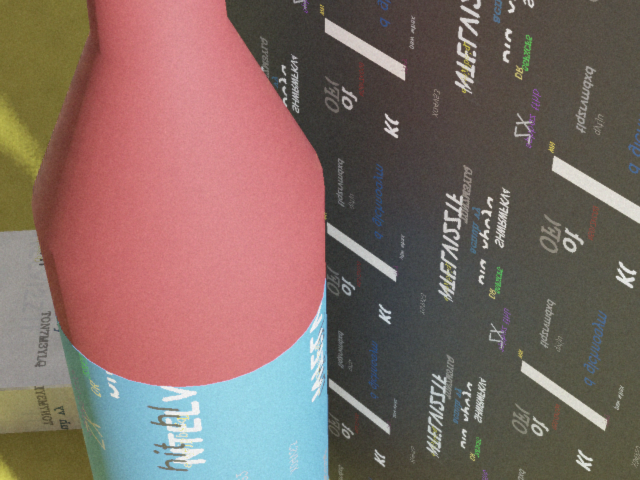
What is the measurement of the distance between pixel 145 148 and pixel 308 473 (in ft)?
0.461

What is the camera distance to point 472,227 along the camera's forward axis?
0.354 metres

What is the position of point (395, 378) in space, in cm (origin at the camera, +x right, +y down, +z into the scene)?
(2.4, 4.4, 42.8)

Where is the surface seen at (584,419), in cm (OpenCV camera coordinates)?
(7.1, 4.8, 36.3)

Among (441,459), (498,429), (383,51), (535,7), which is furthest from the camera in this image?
(441,459)

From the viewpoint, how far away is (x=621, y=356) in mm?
337

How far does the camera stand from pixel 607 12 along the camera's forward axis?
0.279m

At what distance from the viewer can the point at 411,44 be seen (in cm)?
33.2

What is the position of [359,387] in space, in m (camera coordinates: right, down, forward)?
(0.013, 0.049, 0.450)

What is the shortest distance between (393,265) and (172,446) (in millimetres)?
83

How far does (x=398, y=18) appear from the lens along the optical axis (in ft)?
1.085

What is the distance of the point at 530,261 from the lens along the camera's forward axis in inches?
13.53

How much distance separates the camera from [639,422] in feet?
1.134

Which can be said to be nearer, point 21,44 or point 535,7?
point 535,7

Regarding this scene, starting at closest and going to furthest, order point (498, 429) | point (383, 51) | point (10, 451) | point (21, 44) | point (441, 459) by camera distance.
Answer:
point (383, 51), point (498, 429), point (441, 459), point (10, 451), point (21, 44)

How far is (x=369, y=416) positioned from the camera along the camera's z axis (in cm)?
45.6

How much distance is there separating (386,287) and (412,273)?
0.017 metres

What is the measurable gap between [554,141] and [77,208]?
4.50 inches

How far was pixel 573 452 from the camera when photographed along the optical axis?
376 millimetres

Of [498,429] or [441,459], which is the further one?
[441,459]

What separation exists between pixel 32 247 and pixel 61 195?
0.769 feet

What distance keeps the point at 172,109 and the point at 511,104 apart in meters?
0.079

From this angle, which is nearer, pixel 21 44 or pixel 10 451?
pixel 10 451
